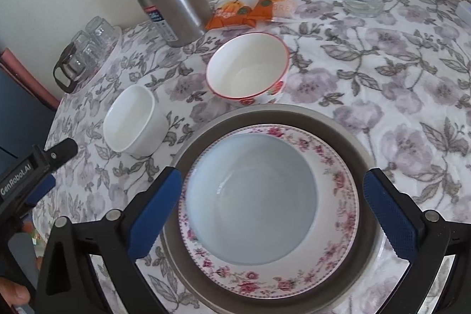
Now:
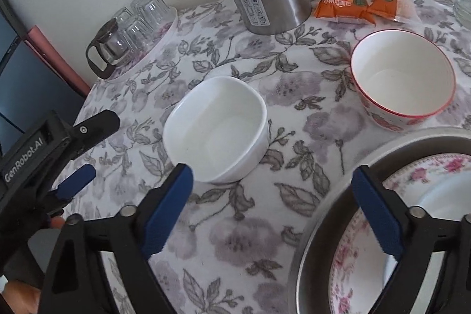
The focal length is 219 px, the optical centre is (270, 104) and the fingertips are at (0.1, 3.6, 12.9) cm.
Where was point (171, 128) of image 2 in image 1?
[107, 126]
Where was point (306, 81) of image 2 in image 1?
[194, 81]
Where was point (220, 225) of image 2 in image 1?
[140, 187]
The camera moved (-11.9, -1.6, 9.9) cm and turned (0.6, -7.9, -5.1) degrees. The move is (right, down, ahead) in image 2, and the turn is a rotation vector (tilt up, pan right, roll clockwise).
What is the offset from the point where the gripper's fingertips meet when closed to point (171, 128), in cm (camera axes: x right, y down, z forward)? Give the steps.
Match in image 1: (107, 126)
Lens distortion: too large to triangulate
Estimated depth ≈ 22.5 cm
Right of the camera ≈ -11.0 cm
Down from the camera ≈ 2.7 cm
Offset = (right, down, depth) - fingertips = (-11.0, 2.7, 22.5) - (0.1, 3.6, 12.9) = (-11.1, -0.9, 9.6) cm
Would closing now pinch that exact spot? no
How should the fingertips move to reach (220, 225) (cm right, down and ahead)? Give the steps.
Match in image 1: (140, 187)
Lens distortion: large, but it has little effect on this depth
Corrected for the turn = (140, 187) rotated by (-0.6, 7.9, 5.1) degrees = (171, 174)
Shift in y = 174 - 225 = -51 px
Pixels from centre = 174 - 104 = 70 px
Depth = (focal length × move down - pixels from centre × move ahead) / shift = (219 × (-1.6) - 70 × 9.9) / (-51) = (-350.4 - 693) / (-51) = -1043.4 / (-51) = 20.5 cm
Right of the camera ≈ -5.4 cm
Down from the camera ≈ 13.1 cm
Offset = (right, down, depth) - fingertips = (-5.4, 13.1, 20.5) - (0.1, 3.6, 12.9) = (-5.5, 9.5, 7.6) cm
Would closing now pinch that exact spot? no
